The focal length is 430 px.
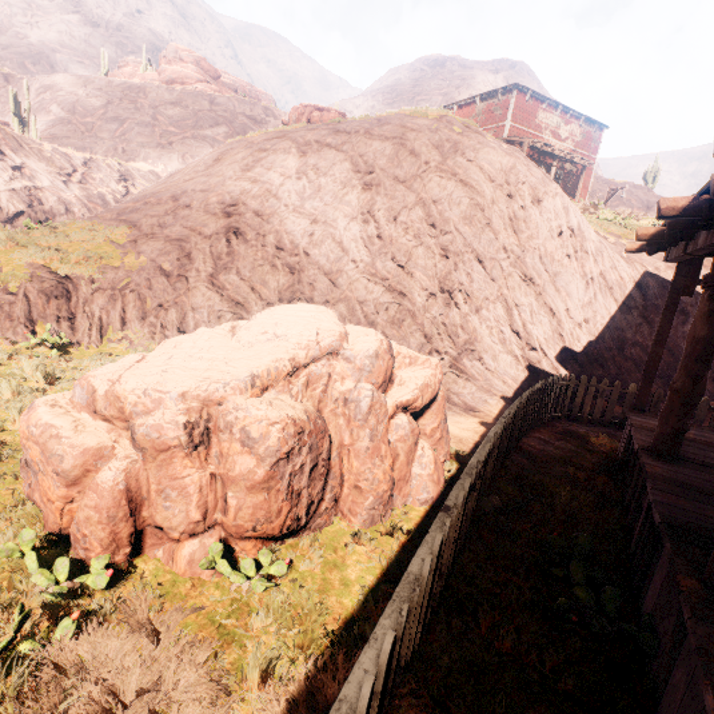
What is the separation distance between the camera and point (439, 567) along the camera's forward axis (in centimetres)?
325

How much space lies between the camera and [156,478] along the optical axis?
348cm

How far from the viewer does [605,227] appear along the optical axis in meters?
16.3

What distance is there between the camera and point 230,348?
4.46 metres

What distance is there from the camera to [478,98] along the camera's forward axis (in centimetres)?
2959

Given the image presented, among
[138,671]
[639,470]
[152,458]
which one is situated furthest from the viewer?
[639,470]

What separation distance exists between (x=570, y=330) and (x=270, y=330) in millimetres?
10056

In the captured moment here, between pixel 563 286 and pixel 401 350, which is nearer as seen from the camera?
pixel 401 350

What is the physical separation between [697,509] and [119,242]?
14.4m

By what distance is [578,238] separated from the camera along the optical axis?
1322 cm

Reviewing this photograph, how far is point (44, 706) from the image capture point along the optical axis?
6.97 ft

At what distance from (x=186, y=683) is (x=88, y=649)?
73cm

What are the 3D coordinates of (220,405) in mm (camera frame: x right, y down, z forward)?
(-1254, 438, 3827)

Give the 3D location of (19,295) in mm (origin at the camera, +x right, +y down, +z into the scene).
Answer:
(-7832, -1424, 9444)

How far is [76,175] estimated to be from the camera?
29.9 meters

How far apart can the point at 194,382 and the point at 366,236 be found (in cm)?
962

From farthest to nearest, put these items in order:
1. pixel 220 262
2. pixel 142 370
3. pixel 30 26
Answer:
pixel 30 26, pixel 220 262, pixel 142 370

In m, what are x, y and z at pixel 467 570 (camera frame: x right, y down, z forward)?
(1.03, 2.01, 4.07)

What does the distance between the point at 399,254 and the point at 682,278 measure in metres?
6.67

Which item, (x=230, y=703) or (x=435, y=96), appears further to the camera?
(x=435, y=96)

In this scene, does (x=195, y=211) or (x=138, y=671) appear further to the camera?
(x=195, y=211)

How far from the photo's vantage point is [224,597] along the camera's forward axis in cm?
339

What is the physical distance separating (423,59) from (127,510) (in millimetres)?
87444
